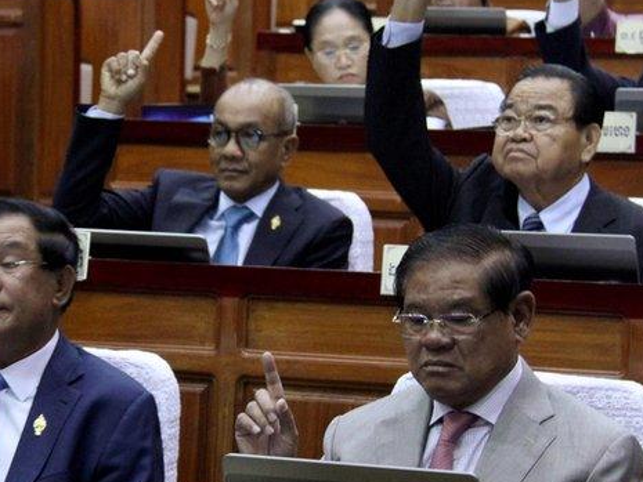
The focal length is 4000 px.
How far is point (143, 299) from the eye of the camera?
21.6 ft

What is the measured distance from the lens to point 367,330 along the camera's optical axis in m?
6.34

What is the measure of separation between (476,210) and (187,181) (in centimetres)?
81

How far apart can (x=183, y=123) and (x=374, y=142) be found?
6.24 feet

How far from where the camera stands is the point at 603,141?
26.2 ft

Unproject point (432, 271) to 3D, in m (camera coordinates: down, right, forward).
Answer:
(0.04, 0.13, 4.84)

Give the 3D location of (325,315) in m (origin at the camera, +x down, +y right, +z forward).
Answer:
(0.12, 0.01, 6.40)

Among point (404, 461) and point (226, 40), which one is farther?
point (226, 40)

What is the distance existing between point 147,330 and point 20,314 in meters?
1.24

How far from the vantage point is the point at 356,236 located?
745 centimetres

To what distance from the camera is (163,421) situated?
5545 millimetres

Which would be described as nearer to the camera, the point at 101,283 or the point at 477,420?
the point at 477,420

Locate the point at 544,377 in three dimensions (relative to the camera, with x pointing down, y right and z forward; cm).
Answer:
(17, 28, 509)

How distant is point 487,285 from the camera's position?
482 cm

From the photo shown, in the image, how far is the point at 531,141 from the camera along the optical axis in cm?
663

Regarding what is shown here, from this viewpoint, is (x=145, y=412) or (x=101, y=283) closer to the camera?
(x=145, y=412)

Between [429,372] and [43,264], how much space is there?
0.82m

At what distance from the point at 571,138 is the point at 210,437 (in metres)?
0.80

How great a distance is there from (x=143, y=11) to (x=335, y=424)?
24.0ft

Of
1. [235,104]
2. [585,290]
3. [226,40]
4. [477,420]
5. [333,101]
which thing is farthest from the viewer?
[226,40]

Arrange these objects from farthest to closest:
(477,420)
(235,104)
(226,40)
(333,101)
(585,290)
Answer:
(226,40)
(333,101)
(235,104)
(585,290)
(477,420)

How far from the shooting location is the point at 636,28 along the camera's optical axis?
10.3m

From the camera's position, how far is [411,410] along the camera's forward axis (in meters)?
4.96
